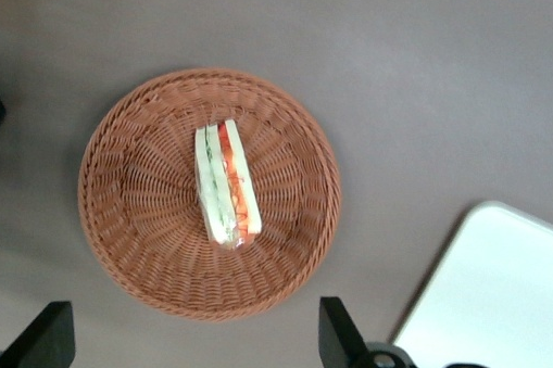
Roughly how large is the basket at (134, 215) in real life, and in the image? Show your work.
Actual span ~ 29.1 cm
Edge pixels: (81, 162), (335, 225)
Span in the image = sqrt((335 - 81)**2 + (225 - 162)**2) = 262 px
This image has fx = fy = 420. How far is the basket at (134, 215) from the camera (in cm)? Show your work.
Distance from the camera = focal length * actual span / span in the image = 420 * 29.1 / 262 = 46.6 cm
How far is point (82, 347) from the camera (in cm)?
57.0
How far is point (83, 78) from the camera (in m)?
0.49
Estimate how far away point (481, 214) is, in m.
0.53
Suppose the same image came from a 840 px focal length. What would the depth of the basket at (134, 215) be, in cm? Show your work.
Distance from the camera = focal length * actual span / span in the image = 840 * 29.1 / 262 = 93.3 cm
